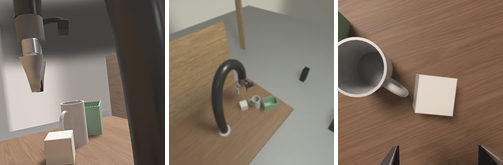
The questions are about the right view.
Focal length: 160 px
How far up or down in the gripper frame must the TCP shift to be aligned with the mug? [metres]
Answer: Up 0.075 metres.
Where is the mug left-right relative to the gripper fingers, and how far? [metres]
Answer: Left 0.115 metres.
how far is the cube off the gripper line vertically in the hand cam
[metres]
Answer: Up 0.036 metres.
